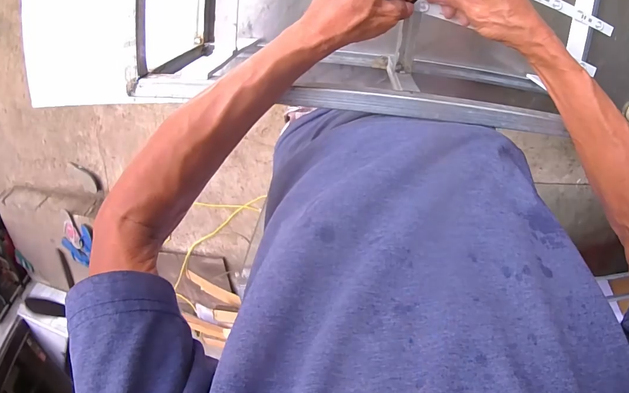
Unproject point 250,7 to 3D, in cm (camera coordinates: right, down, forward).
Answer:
(-10.4, -26.4, 46.4)

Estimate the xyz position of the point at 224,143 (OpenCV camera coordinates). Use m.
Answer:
(-0.076, -0.043, 0.296)

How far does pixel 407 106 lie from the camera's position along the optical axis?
1.061 ft

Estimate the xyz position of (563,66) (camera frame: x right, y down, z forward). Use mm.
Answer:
(226, -121, 261)

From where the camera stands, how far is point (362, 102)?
323mm

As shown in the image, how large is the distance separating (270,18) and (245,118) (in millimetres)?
261

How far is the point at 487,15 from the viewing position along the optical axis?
278mm

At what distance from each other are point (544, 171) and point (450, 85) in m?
1.172

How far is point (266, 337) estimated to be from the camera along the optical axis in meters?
0.189

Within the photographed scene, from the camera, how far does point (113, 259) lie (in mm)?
238

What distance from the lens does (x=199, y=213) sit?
64.31 inches

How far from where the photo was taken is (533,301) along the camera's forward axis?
0.627 feet

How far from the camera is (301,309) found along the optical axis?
0.210m

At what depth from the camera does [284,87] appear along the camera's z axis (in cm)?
29.7
